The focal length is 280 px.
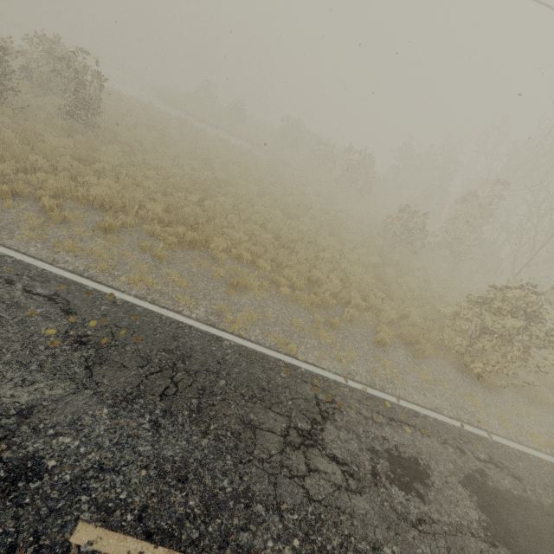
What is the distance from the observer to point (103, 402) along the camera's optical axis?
4215 mm

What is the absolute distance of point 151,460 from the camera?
12.7 feet

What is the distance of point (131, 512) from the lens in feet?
11.1

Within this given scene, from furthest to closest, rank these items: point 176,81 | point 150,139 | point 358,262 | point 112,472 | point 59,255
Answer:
point 176,81
point 150,139
point 358,262
point 59,255
point 112,472

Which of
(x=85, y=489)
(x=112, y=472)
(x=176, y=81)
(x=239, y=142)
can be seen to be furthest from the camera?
(x=176, y=81)

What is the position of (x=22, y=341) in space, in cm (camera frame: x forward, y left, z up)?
(450, 414, -105)

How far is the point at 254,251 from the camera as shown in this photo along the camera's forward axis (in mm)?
10047

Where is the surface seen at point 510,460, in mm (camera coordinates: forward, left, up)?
(6430, -5415, -4250)

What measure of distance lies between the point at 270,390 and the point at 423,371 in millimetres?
5158

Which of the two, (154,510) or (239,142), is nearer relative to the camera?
(154,510)

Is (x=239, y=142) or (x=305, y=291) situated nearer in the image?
(x=305, y=291)

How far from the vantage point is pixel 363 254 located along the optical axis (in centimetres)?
1336

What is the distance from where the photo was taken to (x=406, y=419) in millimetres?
6254

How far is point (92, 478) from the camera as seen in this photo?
3.50m

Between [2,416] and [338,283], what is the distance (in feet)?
28.7

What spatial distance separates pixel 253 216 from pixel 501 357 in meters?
9.59

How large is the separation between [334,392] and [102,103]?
20.8 metres

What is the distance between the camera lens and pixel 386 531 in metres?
4.25

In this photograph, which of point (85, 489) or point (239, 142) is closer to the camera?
point (85, 489)

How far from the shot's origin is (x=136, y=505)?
3.45 metres
